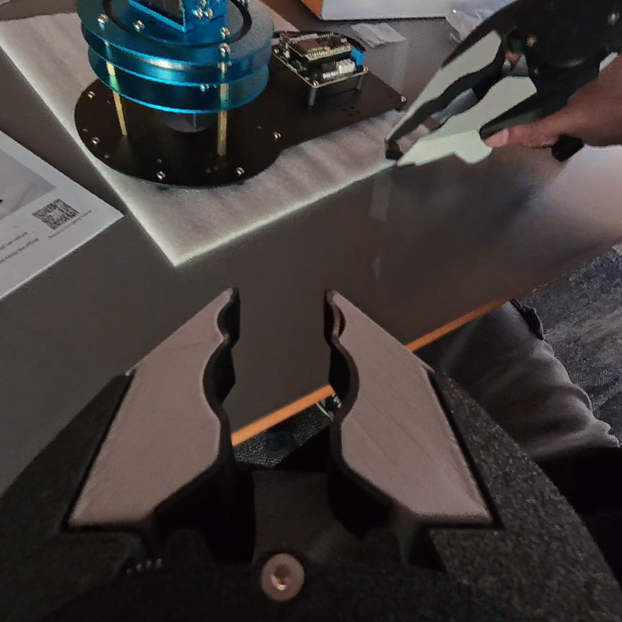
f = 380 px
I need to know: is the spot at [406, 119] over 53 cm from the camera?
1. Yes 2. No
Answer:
2
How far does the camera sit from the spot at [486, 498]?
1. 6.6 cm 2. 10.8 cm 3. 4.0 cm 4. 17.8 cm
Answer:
1
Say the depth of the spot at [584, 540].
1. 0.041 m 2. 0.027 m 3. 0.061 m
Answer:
3
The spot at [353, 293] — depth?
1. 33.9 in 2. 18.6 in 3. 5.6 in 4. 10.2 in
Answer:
4
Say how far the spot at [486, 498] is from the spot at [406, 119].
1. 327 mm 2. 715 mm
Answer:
1
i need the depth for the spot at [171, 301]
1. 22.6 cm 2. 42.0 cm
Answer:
1
